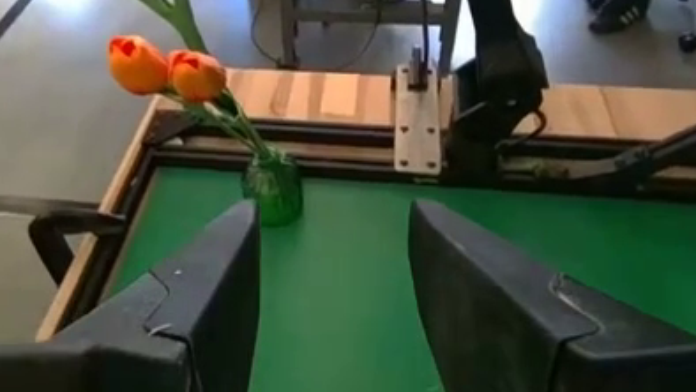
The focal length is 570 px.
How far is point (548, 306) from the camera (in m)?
0.065
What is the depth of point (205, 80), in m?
0.347
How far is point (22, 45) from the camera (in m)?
2.436
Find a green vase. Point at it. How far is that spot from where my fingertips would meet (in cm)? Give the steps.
Where the fingertips would meet: pixel (334, 229), depth ≈ 11.0 cm
Green vase: pixel (269, 179), depth ≈ 58.0 cm
Ahead = object depth - fingertip depth = 58.0 - 11.0 = 47.0 cm
Right of the fingertips ≈ -2.2 cm
Down from the fingertips ≈ 3.1 cm
Straight-line distance = √(ahead² + right² + down²) = √(47.0² + (-2.2)² + 3.1²) = 47.2 cm
